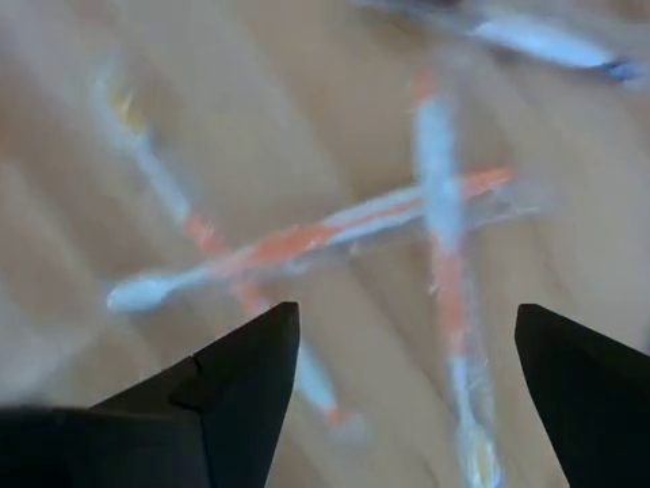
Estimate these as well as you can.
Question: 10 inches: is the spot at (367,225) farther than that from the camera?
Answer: No

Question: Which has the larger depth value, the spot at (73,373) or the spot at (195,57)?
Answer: The spot at (73,373)

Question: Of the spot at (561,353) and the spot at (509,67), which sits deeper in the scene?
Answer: The spot at (509,67)

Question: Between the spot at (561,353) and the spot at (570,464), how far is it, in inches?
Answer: 0.8 inches

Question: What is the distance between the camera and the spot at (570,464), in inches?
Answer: 3.1 inches

